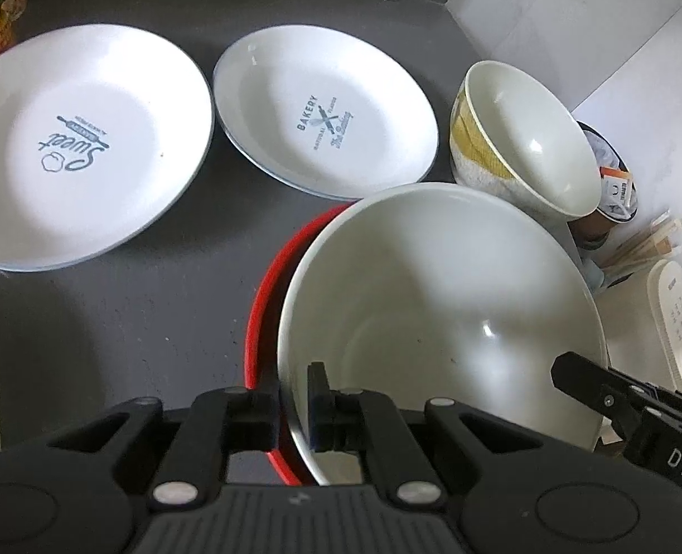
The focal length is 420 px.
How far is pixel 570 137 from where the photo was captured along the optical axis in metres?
0.344

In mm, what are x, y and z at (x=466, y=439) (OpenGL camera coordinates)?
(26, -33, -79)

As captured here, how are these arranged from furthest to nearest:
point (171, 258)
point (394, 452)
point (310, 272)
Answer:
point (171, 258), point (310, 272), point (394, 452)

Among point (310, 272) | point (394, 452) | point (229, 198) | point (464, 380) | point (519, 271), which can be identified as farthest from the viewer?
point (229, 198)

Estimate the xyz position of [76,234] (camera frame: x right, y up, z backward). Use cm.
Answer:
(-16.5, 2.7, -22.2)

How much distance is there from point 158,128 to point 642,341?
0.618 meters

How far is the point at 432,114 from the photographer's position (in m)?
0.323

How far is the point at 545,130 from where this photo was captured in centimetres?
35.9

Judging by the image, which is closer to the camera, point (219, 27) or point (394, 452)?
point (394, 452)

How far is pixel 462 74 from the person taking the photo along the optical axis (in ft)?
1.401

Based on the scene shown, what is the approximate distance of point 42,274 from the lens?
0.214 m

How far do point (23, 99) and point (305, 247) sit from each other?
0.261 meters

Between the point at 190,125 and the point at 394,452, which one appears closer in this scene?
the point at 394,452

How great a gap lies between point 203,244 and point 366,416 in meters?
0.200

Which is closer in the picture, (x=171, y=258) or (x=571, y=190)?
(x=171, y=258)

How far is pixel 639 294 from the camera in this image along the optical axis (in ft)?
1.568

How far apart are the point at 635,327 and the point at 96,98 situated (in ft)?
2.198

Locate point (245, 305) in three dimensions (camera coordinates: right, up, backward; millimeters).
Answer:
(-60, -18, -256)

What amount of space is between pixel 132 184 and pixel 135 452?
0.224 m

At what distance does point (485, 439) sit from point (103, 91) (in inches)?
12.96

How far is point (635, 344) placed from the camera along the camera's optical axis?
472 millimetres

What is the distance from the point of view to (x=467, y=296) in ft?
0.719

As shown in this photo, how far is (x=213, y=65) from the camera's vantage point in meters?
0.311
